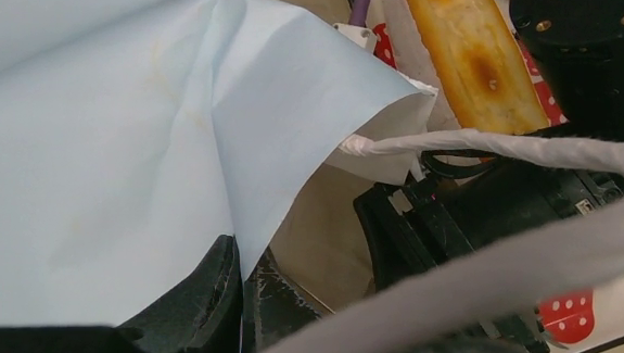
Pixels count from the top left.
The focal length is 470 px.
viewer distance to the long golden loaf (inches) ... 11.8
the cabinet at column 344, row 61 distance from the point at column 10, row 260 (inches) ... not in this picture
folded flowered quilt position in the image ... not in frame
